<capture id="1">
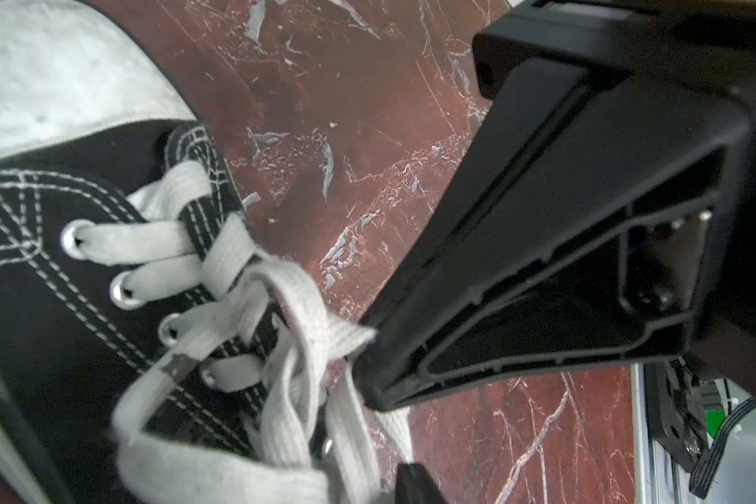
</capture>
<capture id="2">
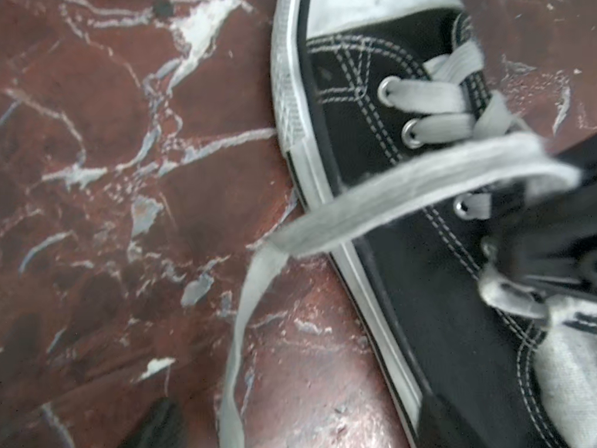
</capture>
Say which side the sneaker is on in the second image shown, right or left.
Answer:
right
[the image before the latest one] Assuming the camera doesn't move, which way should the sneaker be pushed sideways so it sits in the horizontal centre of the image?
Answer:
right
